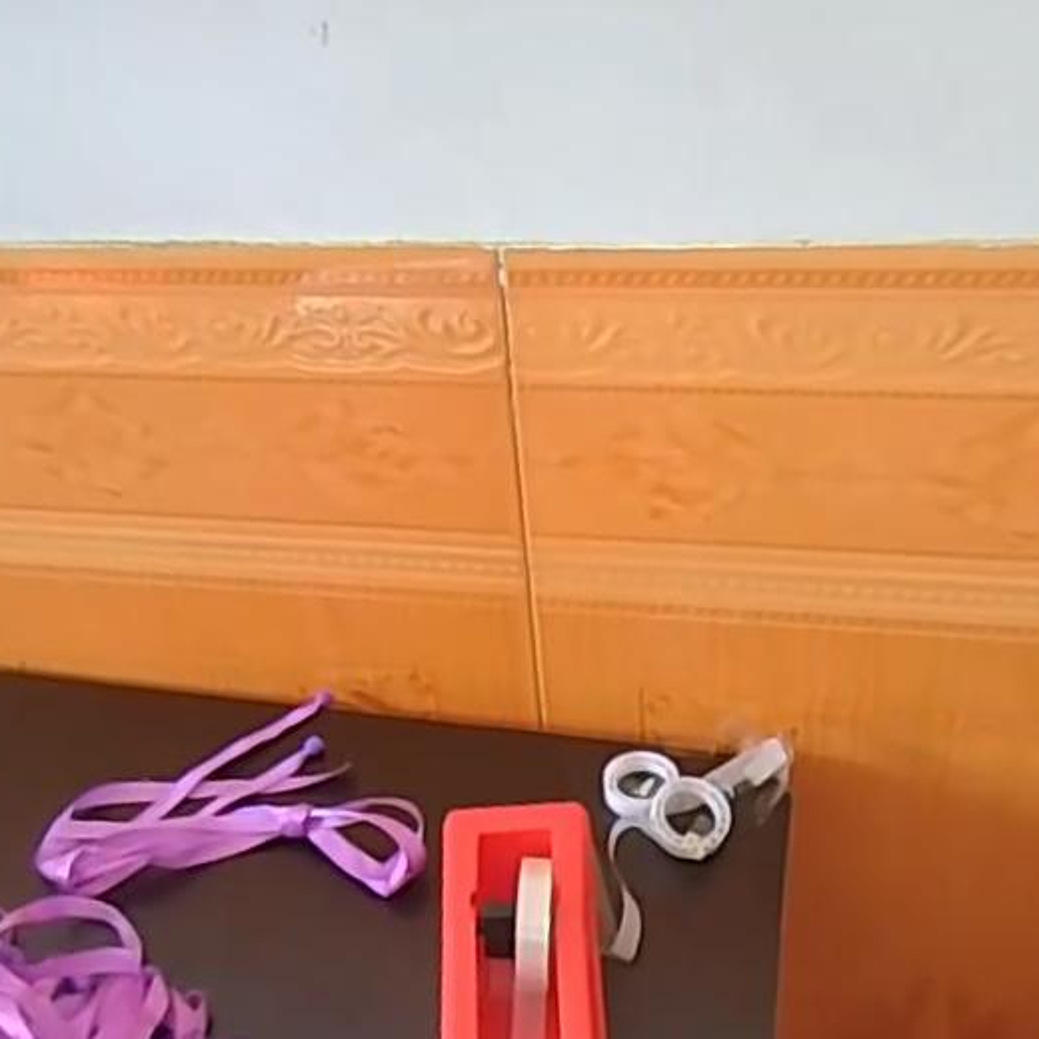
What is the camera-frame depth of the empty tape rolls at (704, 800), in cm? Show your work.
Opposite edges: (603, 800), (788, 783)
True size parallel to the image plane ~ 8.9 cm
Size in pixels = sqrt((788 - 603)**2 + (800 - 783)**2) = 186 px
Focal length ~ 1200 px
Distance from the camera = focal length * true size / size in pixels = 1200 * 8.9 / 186 = 57.4 cm
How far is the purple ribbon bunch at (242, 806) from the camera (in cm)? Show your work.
Opposite edges: (34, 852), (427, 854)
True size parallel to the image plane ~ 19.5 cm
Size in pixels = sqrt((427 - 34)**2 + (854 - 852)**2) = 393 px
Distance from the camera = focal length * true size / size in pixels = 1200 * 19.5 / 393 = 59.5 cm
